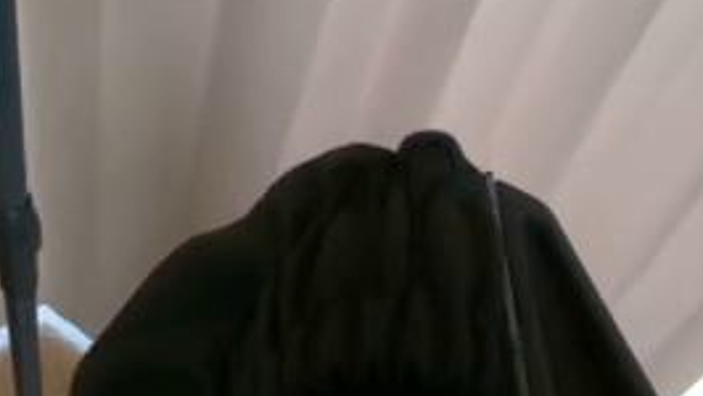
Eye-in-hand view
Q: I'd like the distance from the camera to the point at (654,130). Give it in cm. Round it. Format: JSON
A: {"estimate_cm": 102}
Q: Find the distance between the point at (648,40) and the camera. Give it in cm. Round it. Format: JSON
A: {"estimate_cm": 93}
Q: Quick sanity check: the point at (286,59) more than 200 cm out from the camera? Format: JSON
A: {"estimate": false}
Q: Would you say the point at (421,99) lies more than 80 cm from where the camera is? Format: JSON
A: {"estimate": true}
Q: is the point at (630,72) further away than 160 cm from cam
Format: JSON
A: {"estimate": false}
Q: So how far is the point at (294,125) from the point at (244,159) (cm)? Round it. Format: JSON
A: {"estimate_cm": 11}
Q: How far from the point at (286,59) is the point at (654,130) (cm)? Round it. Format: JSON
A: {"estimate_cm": 44}
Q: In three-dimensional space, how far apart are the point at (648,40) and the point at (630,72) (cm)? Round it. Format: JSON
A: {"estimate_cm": 5}
